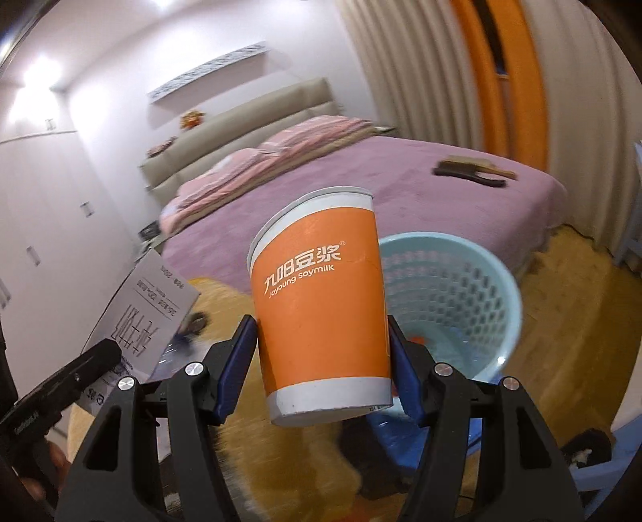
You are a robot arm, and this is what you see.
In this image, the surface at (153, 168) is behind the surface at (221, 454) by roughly 4.9 feet.
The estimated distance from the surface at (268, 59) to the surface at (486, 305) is 8.6 feet.
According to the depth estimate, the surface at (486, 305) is 0.9 feet from the camera.
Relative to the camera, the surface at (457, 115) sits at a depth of 4.6 feet.
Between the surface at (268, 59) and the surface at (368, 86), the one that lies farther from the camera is the surface at (368, 86).
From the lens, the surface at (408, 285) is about 1.3 feet away.
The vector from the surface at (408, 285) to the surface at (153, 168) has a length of 7.3 feet.
